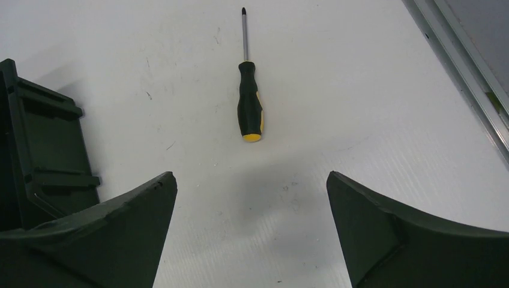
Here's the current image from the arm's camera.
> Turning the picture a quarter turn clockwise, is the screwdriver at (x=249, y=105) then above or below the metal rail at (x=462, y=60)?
Above
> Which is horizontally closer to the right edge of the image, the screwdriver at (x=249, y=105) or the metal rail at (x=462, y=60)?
The metal rail
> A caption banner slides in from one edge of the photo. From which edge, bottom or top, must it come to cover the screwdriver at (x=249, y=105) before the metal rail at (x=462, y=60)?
Bottom
